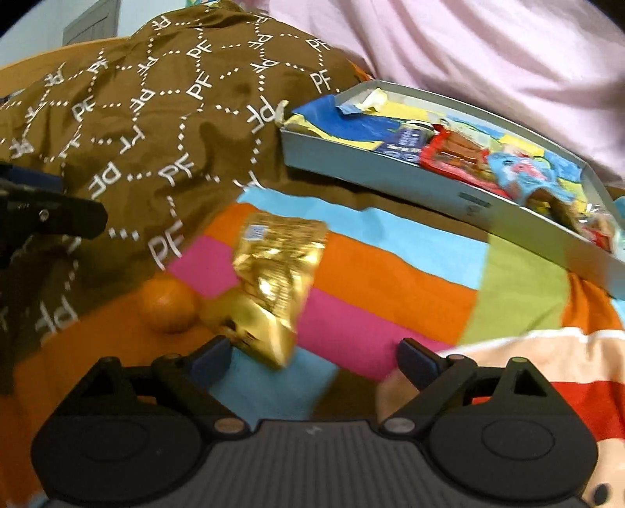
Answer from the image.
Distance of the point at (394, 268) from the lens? 17.7 centimetres
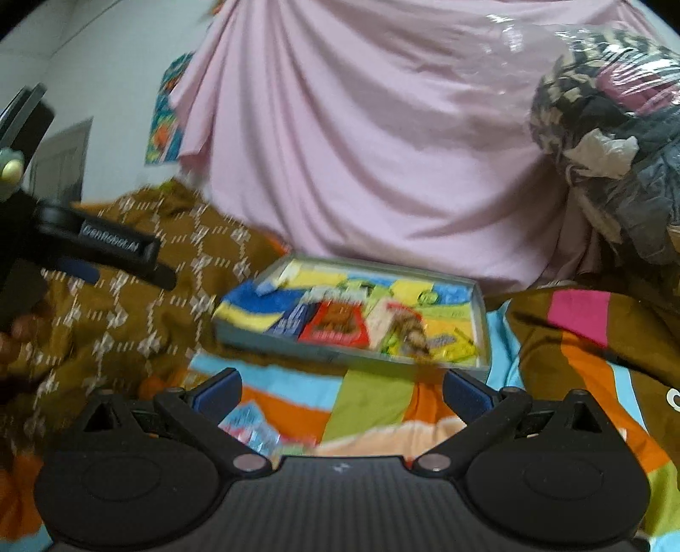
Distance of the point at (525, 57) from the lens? 38.8 centimetres
